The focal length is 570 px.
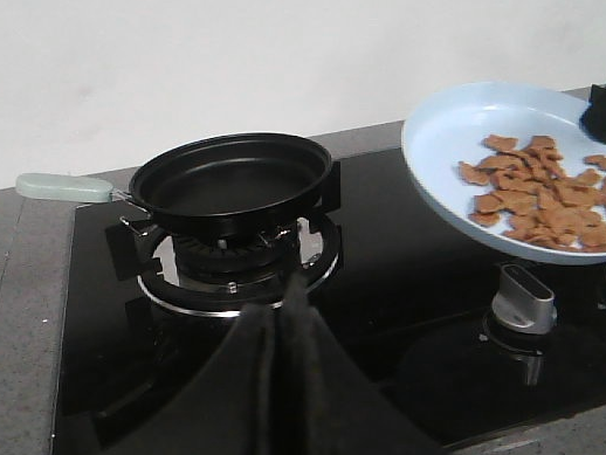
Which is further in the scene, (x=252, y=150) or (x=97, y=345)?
(x=252, y=150)

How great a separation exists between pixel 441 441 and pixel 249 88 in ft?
1.68

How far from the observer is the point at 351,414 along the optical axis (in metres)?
0.08

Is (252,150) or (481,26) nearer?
(252,150)

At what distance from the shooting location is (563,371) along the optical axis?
37.1 cm

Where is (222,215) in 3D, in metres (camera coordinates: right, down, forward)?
(-0.056, -0.008, 0.396)

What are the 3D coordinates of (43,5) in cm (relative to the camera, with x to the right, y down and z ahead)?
(-27.7, -23.8, 60.6)

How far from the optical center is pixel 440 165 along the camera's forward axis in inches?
16.21

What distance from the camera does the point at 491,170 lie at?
1.323ft

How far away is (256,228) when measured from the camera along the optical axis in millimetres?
415

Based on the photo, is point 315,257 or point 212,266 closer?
point 212,266

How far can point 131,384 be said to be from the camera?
38.1 cm

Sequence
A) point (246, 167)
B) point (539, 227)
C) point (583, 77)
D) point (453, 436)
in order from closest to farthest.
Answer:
point (453, 436), point (539, 227), point (246, 167), point (583, 77)

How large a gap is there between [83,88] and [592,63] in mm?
720

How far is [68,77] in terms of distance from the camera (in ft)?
2.13

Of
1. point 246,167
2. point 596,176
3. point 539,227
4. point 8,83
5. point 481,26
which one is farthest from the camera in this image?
point 481,26

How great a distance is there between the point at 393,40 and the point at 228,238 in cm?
44.0

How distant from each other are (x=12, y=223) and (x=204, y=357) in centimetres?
33.2

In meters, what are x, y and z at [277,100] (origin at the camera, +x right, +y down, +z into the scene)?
(-0.033, -0.165, 0.740)

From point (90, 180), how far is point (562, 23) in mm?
701

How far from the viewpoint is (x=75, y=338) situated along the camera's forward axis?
0.43 m

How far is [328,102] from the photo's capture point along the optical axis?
764 millimetres

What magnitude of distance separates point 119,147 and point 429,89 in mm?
425
